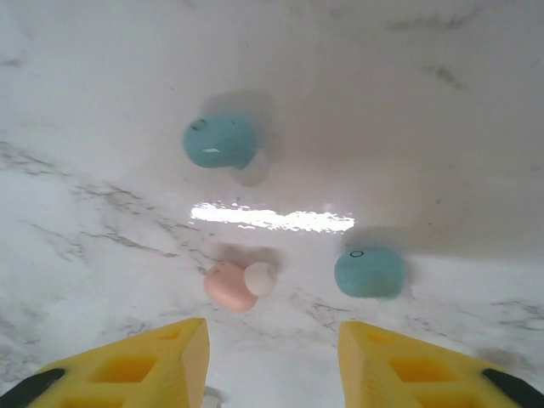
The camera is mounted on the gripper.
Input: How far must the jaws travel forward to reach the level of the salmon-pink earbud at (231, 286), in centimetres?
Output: 3 cm
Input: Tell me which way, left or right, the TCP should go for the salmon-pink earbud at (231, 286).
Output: Left
